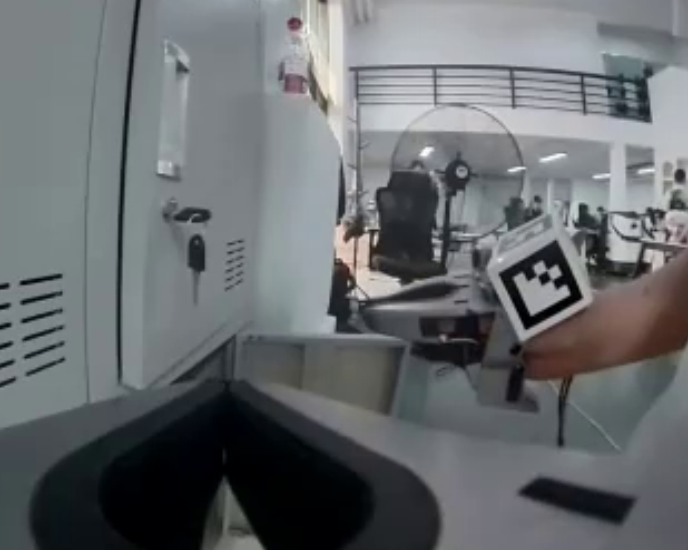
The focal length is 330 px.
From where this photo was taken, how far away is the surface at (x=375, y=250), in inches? 111.9 in
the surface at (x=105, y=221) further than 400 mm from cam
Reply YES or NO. NO
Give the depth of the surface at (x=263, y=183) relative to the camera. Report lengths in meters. 0.510 m
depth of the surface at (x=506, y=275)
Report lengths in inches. 10.7 in
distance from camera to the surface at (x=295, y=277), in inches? 21.3 in
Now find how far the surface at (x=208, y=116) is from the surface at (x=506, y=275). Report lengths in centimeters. 29.1 cm
